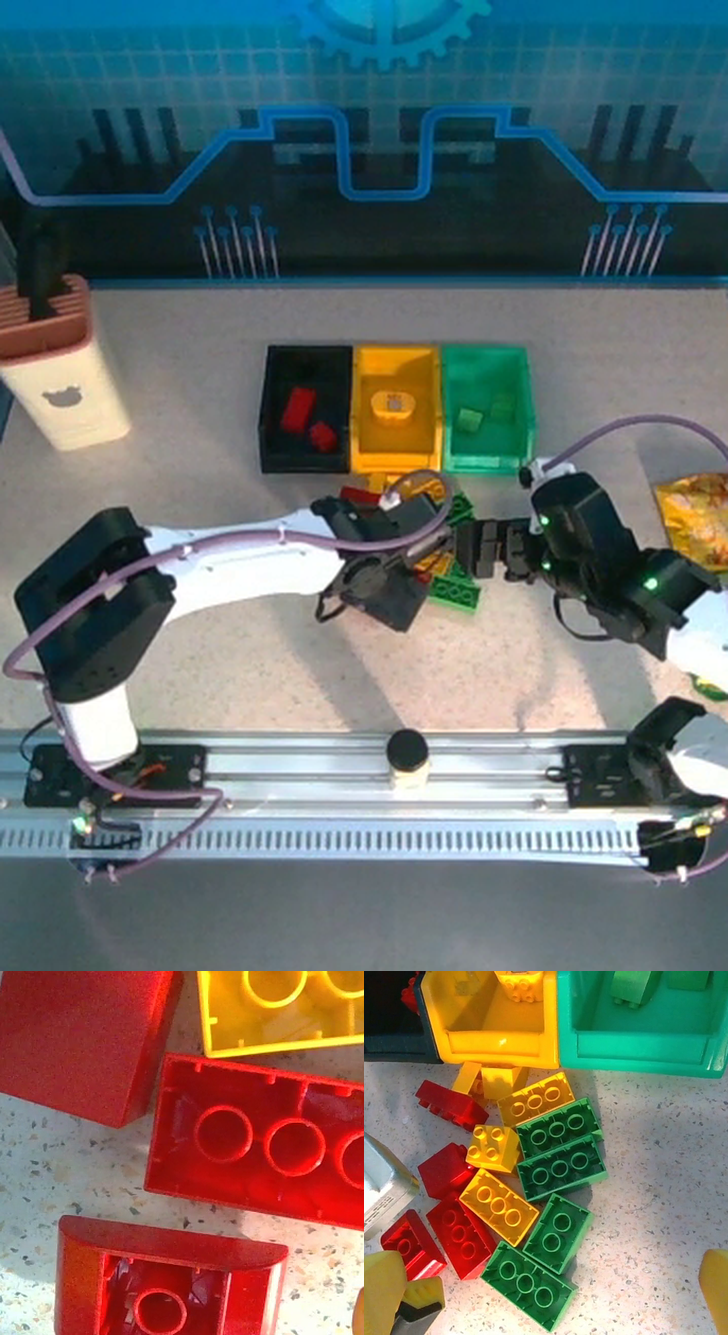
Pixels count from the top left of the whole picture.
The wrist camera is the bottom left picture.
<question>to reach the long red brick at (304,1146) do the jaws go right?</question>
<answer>Yep.</answer>
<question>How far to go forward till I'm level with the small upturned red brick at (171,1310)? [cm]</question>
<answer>0.9 centimetres.</answer>
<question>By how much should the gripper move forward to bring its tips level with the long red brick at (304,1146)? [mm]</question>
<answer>17 millimetres.</answer>
